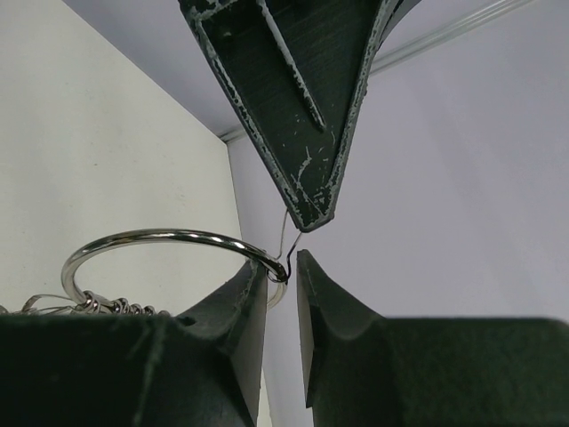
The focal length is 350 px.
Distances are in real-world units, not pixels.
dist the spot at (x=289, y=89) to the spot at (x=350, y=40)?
2.7 cm
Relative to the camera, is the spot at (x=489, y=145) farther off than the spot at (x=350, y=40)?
yes
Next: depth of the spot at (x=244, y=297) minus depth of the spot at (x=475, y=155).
-64.3 cm
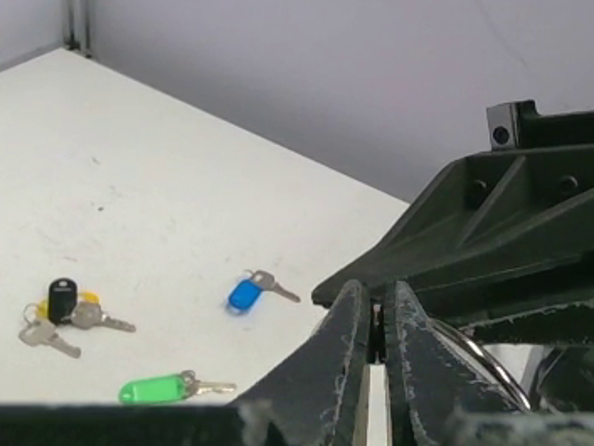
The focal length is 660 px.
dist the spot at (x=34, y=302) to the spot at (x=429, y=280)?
50.2 cm
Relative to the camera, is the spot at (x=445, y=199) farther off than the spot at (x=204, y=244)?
no
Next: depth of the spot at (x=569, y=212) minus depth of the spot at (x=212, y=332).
-43.3 cm
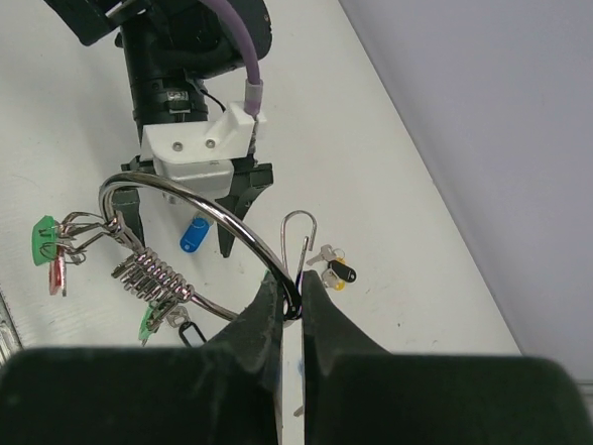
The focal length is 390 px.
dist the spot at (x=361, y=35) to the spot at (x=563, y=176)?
47.2 cm
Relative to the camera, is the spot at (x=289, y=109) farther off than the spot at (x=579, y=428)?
yes
